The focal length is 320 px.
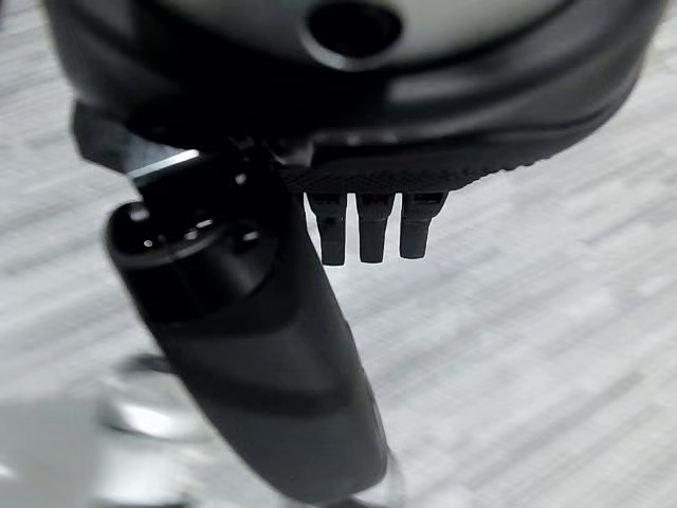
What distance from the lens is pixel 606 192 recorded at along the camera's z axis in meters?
0.82

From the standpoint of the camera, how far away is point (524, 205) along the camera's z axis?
0.79 m

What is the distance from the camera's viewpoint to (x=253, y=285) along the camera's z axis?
0.175 feet

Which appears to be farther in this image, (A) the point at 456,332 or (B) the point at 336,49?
(A) the point at 456,332

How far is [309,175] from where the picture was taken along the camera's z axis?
6.6cm

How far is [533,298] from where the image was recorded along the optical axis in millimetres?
776

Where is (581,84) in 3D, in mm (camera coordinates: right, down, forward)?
(37, -28, 49)

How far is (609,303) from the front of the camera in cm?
80.3

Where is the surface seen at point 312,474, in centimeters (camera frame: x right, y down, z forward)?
(-0.8, 6.7, 10.2)

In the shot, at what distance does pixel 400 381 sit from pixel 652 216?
2.652ft

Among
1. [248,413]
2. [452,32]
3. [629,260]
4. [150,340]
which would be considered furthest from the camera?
[629,260]

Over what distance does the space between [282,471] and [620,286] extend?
102.5cm

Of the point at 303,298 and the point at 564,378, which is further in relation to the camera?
the point at 564,378

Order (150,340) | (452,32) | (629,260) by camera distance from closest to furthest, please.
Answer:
(452,32)
(150,340)
(629,260)

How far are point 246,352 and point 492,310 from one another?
31.44 inches

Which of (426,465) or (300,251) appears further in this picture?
(426,465)

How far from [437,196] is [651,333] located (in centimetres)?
106.3

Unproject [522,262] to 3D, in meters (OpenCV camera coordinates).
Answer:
(0.450, -0.004, 0.780)

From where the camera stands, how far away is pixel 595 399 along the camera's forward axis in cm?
78.1

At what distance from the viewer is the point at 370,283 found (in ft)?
2.31

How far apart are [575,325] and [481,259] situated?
0.29 meters

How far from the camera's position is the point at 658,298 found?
2.693 ft

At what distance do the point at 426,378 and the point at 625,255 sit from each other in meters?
0.62
